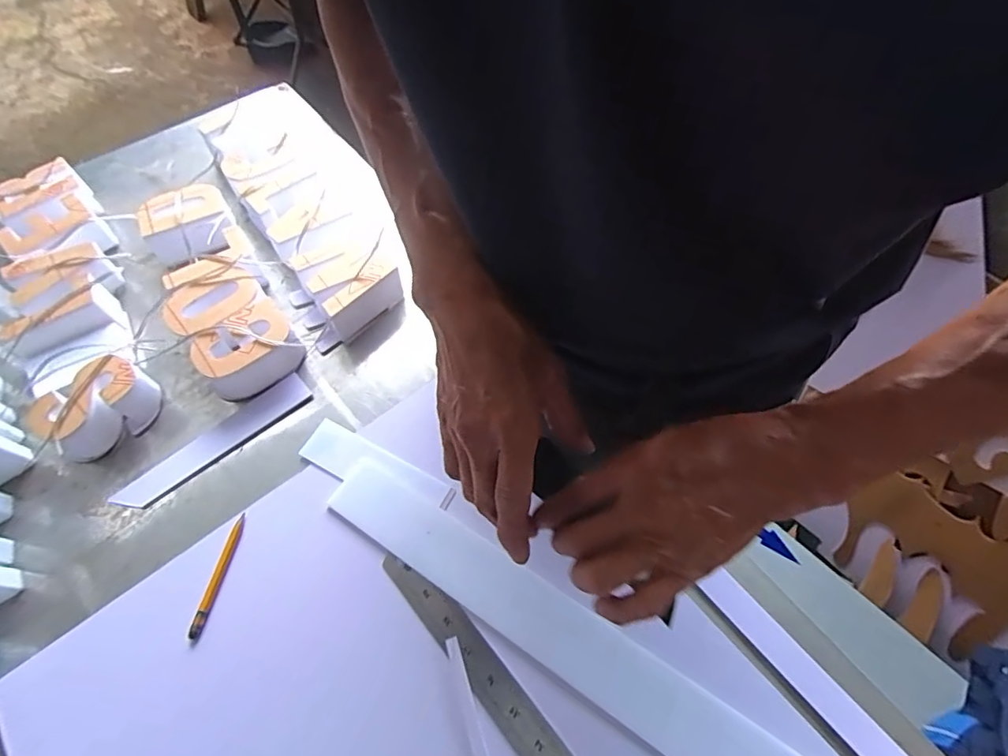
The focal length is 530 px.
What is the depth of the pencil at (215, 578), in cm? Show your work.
Edges: (243, 514), (190, 644)
True size across the line of sight ≈ 10.8 cm
Size in the image = sqrt((243 - 190)^2 + (644 - 514)^2) = 140 px
Distance = focal length * true size / size in the image = 530 * 10.8 / 140 = 40.9 cm
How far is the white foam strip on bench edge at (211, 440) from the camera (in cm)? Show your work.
Edges: (120, 505), (306, 384)
True size across the line of sight ≈ 19.7 cm
Size in the image = sqrt((306 - 120)^2 + (505 - 384)^2) = 222 px
Distance = focal length * true size / size in the image = 530 * 19.7 / 222 = 47.0 cm
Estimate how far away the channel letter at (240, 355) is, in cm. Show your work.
Edges: (198, 372), (289, 320)
True size across the line of sight ≈ 9.6 cm
Size in the image = sqrt((289 - 198)^2 + (372 - 320)^2) = 105 px
Distance = focal length * true size / size in the image = 530 * 9.6 / 105 = 48.5 cm
